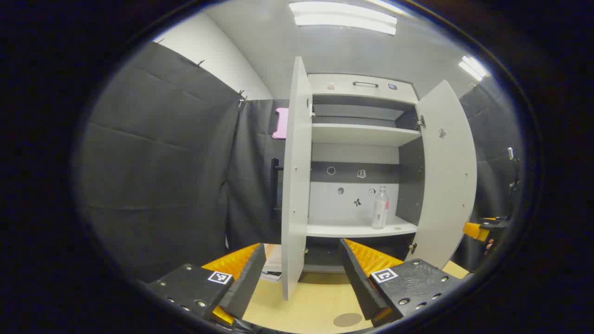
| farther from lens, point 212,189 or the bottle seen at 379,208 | Point 212,189 |
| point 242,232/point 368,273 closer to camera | Point 368,273 |
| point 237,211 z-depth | 106.9 cm |
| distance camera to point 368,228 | 54.9 cm |
